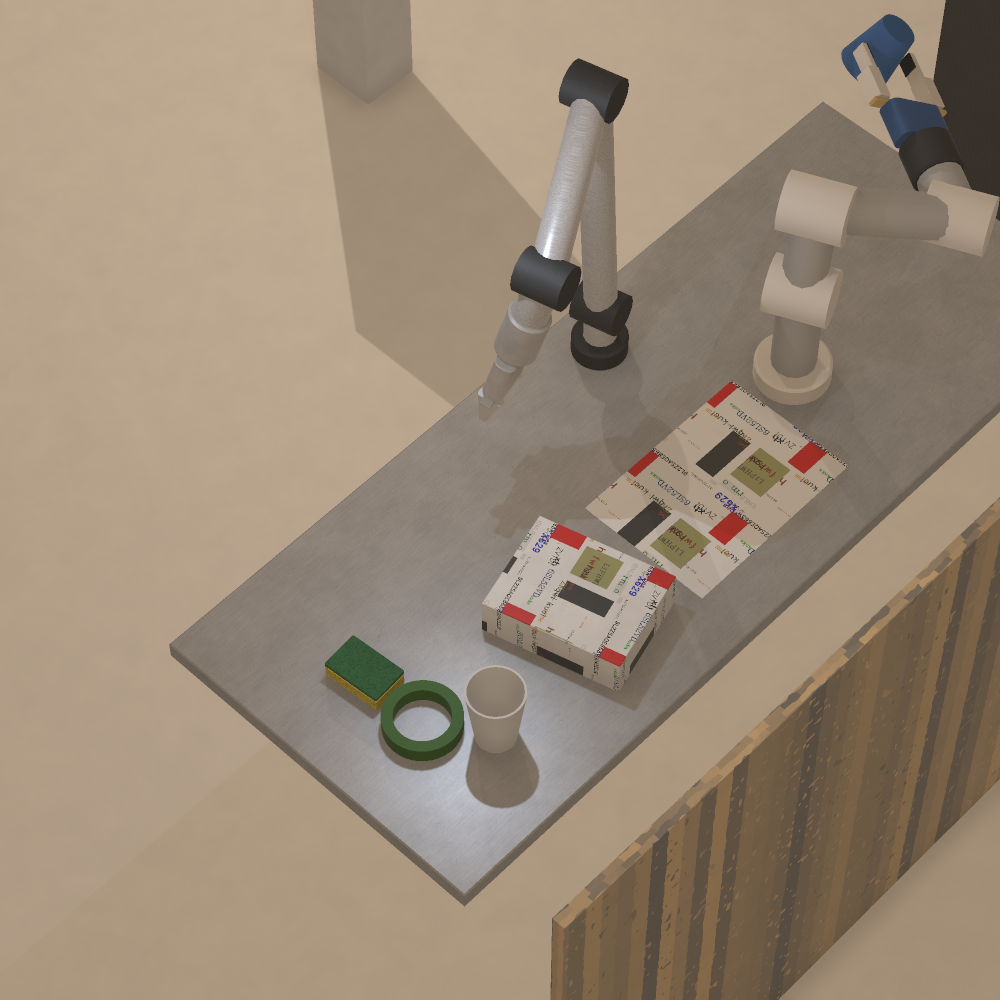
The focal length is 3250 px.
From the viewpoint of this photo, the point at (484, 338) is 5.42 m away.
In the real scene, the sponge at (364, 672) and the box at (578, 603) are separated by 0.29 m, point to point.
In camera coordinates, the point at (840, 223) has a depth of 4.20 m.
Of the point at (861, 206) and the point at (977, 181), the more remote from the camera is the point at (977, 181).
